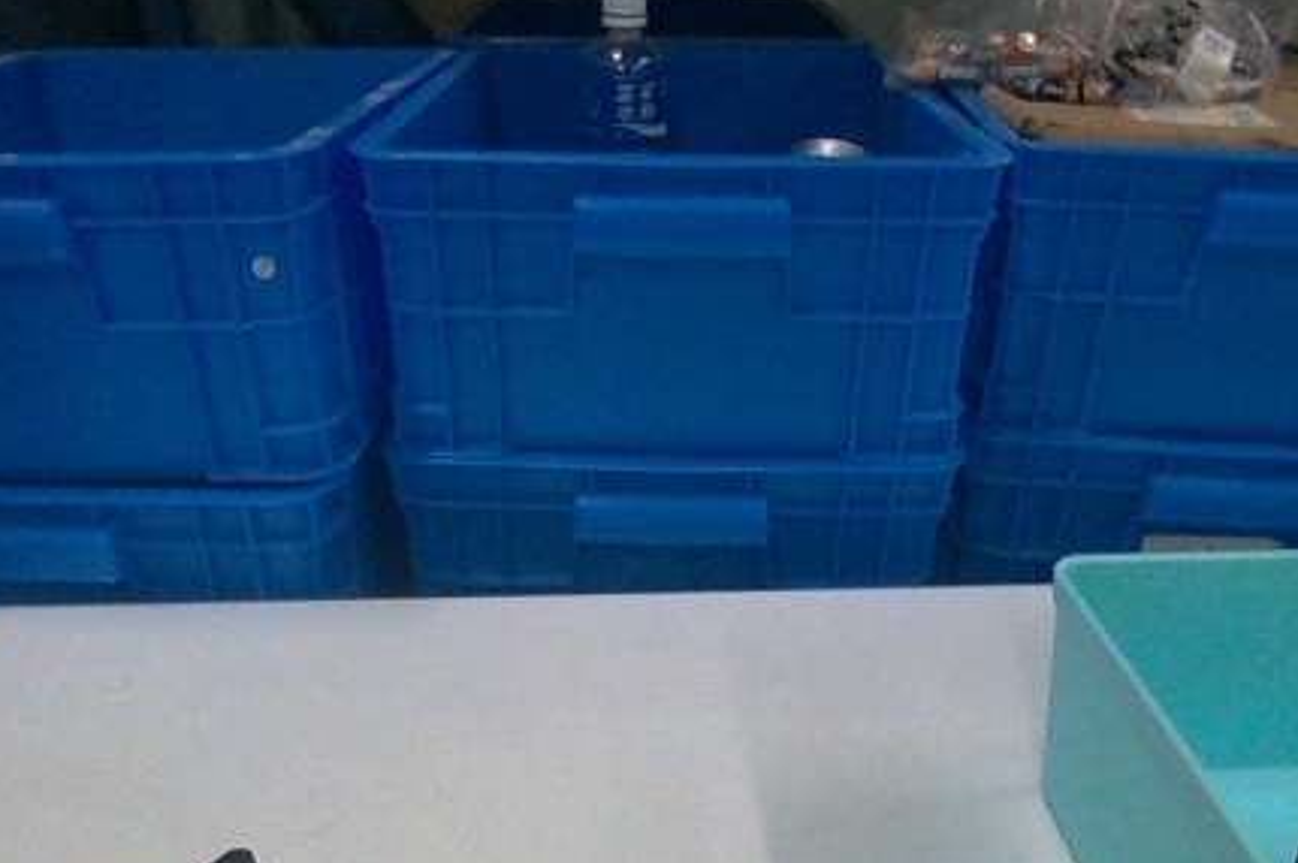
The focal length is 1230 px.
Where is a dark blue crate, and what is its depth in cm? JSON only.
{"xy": [562, 523], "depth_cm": 67.0}
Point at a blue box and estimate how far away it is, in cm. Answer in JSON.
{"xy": [716, 297], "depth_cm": 60.8}
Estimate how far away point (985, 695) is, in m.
0.557
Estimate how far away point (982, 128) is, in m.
0.666
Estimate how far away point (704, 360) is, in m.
0.627
